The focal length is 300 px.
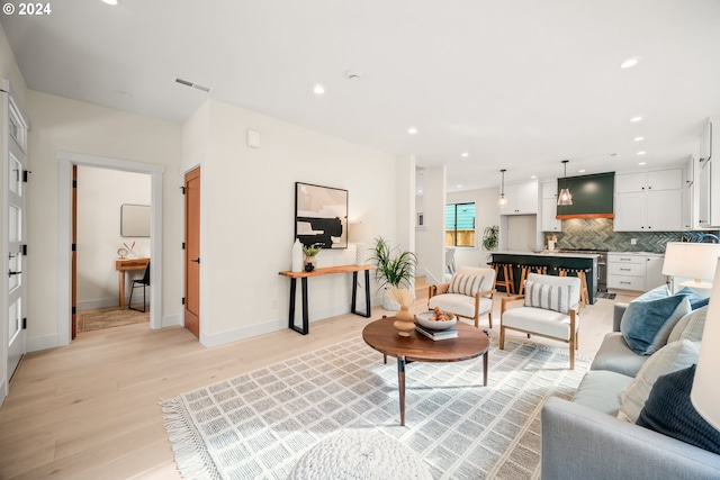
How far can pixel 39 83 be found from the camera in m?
2.98

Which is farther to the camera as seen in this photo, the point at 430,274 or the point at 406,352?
the point at 430,274

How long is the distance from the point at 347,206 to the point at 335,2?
2943 mm

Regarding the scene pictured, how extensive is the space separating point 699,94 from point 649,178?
4143 millimetres

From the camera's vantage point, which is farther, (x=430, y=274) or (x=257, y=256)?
(x=430, y=274)

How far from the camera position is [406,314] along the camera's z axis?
2.38 meters

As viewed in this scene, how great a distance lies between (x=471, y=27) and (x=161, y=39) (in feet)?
7.54

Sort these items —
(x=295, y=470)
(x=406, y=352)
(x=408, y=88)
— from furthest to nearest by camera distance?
(x=408, y=88)
(x=406, y=352)
(x=295, y=470)

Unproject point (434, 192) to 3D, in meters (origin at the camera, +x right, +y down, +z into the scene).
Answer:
(1.57, -0.99, 6.36)

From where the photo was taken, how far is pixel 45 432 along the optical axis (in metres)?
1.92

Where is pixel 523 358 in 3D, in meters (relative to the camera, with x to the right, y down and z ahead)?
(1.64, 1.18, 3.04)

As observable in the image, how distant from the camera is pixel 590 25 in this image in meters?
2.08

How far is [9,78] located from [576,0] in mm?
4215

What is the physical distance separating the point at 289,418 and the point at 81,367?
2.26m

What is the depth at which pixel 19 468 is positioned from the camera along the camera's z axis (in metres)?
1.63

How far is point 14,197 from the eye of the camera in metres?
2.61

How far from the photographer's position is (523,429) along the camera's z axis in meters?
1.94

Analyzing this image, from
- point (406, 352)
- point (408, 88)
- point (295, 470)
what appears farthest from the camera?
point (408, 88)

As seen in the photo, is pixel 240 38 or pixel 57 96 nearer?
pixel 240 38

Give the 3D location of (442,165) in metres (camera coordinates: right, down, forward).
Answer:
(1.69, -1.52, 6.22)

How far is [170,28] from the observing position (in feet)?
7.14

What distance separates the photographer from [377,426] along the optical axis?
198 centimetres

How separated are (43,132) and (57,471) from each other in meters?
3.32
